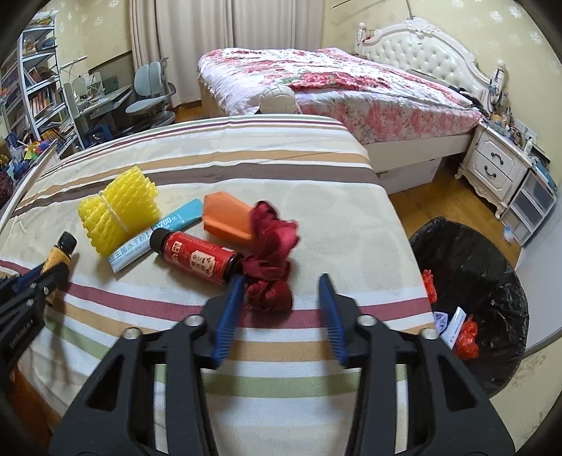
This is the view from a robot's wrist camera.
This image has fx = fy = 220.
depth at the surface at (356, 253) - 14.9 centimetres
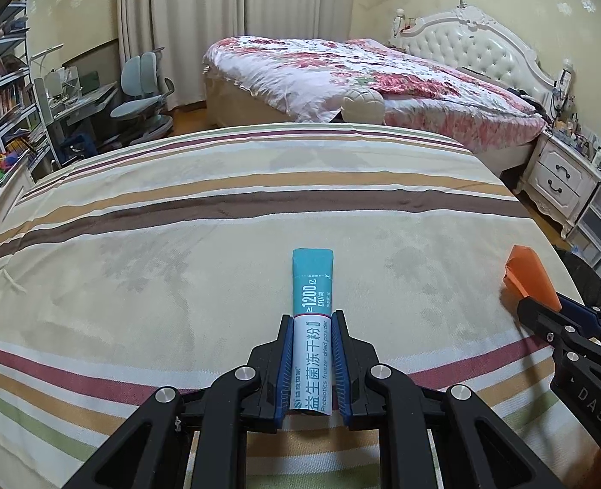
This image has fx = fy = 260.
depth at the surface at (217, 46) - 131.7 centimetres
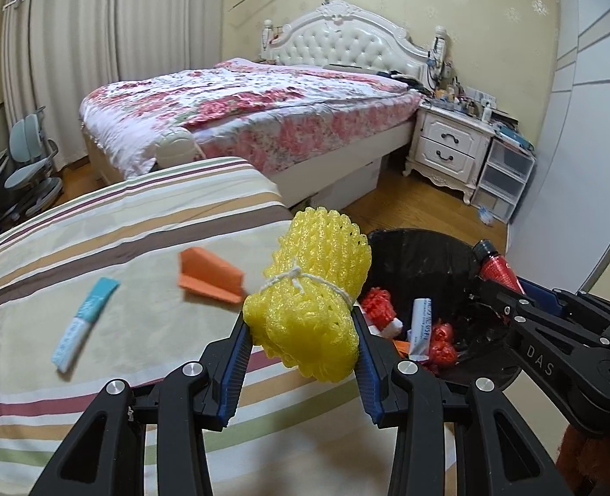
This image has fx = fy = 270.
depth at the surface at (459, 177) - 153.3 centimetres
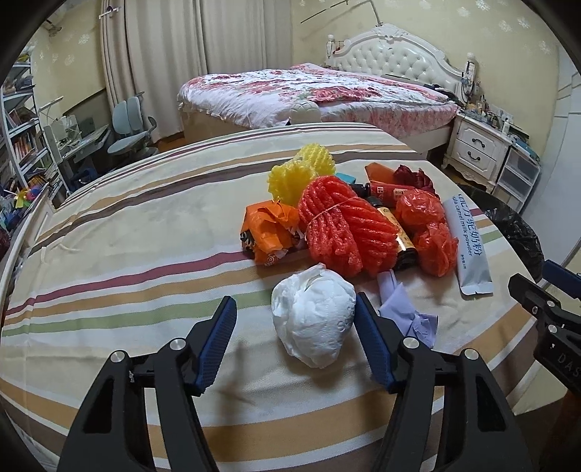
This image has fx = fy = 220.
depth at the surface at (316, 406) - 9.8 centimetres
